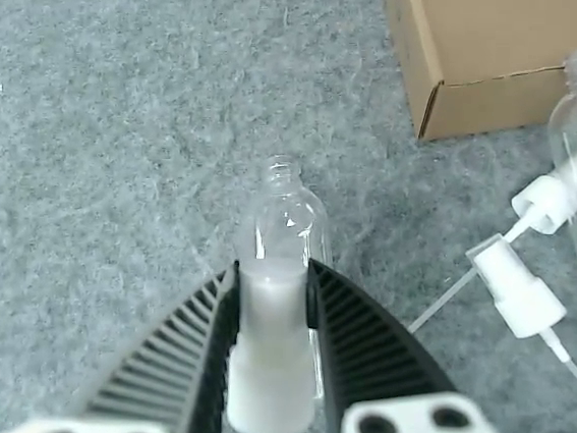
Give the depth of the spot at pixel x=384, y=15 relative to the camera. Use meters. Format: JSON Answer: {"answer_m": 0.260}
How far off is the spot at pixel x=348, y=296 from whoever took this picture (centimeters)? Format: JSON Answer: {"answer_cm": 11.7}
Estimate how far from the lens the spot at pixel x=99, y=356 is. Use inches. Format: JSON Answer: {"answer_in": 8.6}
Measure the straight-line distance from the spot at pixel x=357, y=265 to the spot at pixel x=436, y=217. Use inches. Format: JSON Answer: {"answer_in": 1.7}
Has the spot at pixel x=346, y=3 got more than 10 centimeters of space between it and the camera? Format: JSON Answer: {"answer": true}
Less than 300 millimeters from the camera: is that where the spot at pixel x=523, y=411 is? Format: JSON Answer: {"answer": true}
